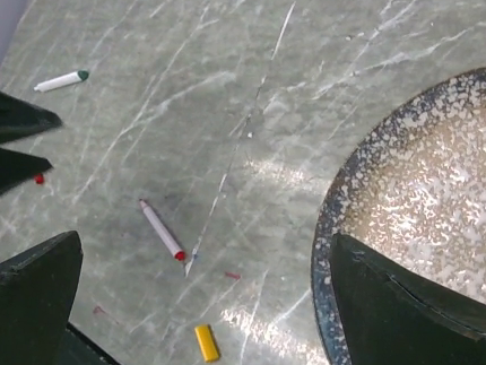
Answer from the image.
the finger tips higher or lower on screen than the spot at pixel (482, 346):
higher
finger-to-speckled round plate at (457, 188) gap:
22.9 cm
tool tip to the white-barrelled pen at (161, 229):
30.3 cm
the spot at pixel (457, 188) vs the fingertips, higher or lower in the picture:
higher
